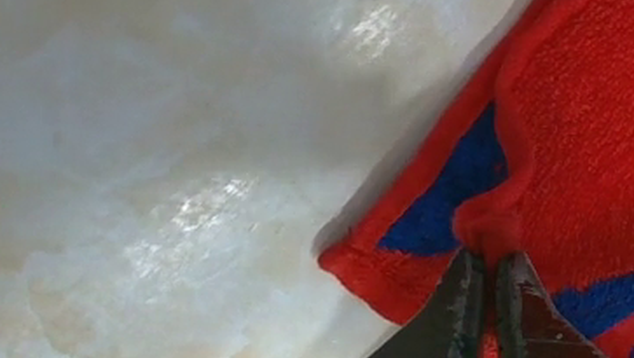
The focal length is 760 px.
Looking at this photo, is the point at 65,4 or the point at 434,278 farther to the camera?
the point at 434,278

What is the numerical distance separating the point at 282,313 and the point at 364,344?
0.025 m

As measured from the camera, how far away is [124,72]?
5.61 inches

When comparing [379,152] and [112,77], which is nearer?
[112,77]

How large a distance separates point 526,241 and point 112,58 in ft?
0.320

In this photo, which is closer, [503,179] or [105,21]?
[105,21]

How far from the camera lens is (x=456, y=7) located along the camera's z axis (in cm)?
15.2

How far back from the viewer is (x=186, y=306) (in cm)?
17.0

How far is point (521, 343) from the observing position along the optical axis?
0.301 feet

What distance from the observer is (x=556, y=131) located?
168 millimetres

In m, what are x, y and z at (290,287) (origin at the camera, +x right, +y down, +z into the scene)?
(-0.005, 0.024, 0.175)

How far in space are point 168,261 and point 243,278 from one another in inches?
0.65

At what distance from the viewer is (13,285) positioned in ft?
0.514

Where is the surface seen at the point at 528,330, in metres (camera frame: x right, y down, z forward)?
(0.028, 0.020, 0.096)

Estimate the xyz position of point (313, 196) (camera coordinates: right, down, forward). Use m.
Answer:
(0.000, 0.004, 0.165)

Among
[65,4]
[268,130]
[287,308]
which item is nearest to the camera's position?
[65,4]

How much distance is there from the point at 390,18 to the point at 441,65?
16mm

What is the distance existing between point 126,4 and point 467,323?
0.080 metres

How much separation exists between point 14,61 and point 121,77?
1.6 cm

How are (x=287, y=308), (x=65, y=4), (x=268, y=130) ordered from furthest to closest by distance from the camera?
(x=287, y=308) > (x=268, y=130) > (x=65, y=4)

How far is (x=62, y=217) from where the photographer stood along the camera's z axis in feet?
0.502

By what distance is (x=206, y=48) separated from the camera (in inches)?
5.66

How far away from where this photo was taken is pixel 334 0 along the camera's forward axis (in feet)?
0.477
